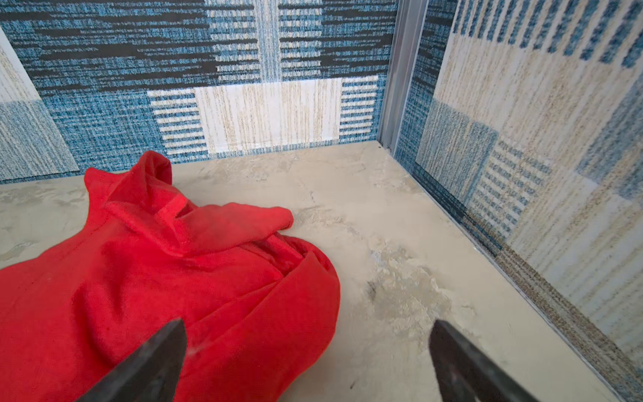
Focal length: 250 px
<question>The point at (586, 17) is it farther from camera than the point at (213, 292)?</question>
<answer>Yes</answer>
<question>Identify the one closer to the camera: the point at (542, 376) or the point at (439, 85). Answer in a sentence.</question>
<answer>The point at (542, 376) is closer to the camera.</answer>
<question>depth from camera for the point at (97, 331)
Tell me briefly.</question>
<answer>Approximately 14.2 cm.</answer>
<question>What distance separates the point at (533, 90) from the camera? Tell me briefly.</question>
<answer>27.5 cm.</answer>
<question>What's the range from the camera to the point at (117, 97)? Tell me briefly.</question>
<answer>Roughly 37.1 cm.</answer>
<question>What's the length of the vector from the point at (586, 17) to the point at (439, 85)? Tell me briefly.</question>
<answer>Somewhere around 17.8 cm.</answer>
